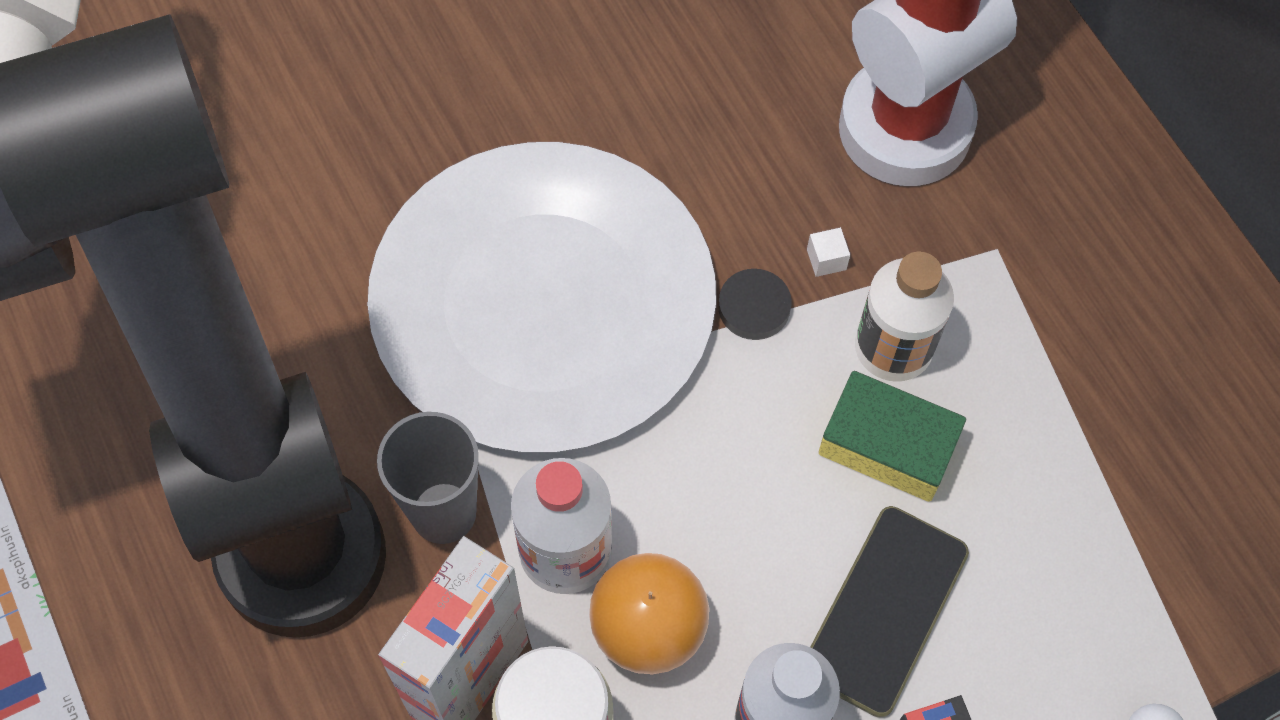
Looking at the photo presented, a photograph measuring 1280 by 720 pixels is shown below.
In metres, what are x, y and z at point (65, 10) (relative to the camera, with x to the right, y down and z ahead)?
(-0.330, -0.200, 0.957)

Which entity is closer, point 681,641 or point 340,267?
point 681,641

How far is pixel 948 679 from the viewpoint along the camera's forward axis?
116.4cm

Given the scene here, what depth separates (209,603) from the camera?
3.879 ft

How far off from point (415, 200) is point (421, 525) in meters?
0.277

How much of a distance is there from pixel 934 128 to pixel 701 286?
0.222 m

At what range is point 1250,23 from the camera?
126.9cm

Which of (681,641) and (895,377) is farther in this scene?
(895,377)

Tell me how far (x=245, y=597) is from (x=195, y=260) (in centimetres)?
35.6

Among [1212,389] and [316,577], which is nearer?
[316,577]

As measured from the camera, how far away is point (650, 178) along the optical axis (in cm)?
130.5

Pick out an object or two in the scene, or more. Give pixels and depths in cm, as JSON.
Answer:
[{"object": "sponge", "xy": [891, 436], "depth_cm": 119.9}]

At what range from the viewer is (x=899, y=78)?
3.990 feet

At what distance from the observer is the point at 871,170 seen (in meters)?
1.323

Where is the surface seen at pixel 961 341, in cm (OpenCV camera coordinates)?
(24.5, -1.4, 127.3)

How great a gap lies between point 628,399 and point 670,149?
0.750 ft

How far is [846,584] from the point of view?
46.60 inches

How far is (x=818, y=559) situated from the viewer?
1200mm
